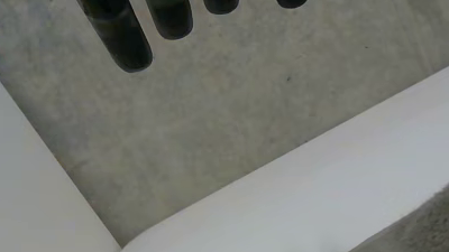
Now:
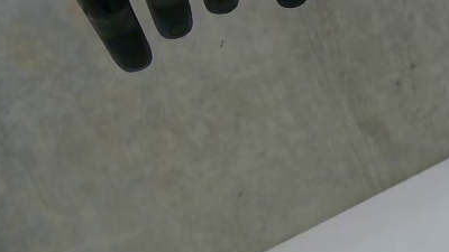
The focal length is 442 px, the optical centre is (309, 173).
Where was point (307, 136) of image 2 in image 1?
[354, 15]
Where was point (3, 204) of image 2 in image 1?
[60, 95]
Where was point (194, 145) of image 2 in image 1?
[240, 28]
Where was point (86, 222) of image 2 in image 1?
[140, 111]
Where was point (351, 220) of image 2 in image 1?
[403, 100]
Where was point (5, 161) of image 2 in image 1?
[55, 51]
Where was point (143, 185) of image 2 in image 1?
[191, 72]
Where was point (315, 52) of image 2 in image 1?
out of view
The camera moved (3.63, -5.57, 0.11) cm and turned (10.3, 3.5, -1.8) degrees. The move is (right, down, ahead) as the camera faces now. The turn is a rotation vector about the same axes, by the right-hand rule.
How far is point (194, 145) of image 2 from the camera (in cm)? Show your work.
Same point in image 1: (240, 28)
Lens distortion: small
Corrected for the turn = (240, 28) rotated by (-10.3, -3.5, 1.8) degrees = (219, 108)
Parallax in y = 108 - 145 = -37 px
Pixels from centre = 108 - 173 = -65 px
Depth = (focal length × move down - pixels from centre × move ahead) / parallax = (442 × (-5.57) - (-65) × 0.11) / (-37) = (-2461.94 - (-7.15)) / (-37) = -2454.79 / (-37) = 66.3 cm
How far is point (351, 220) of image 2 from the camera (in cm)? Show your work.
Same point in image 1: (403, 100)
Lens distortion: small
Corrected for the turn = (403, 100) rotated by (-10.3, -3.5, 1.8) degrees = (375, 183)
Parallax in y = 183 - 220 = -37 px
Pixels from centre = 183 - 173 = 10 px
Depth = (focal length × move down - pixels from centre × move ahead) / parallax = (442 × (-5.57) - 10 × 0.11) / (-37) = (-2461.94 - 1.1) / (-37) = -2463.04 / (-37) = 66.6 cm
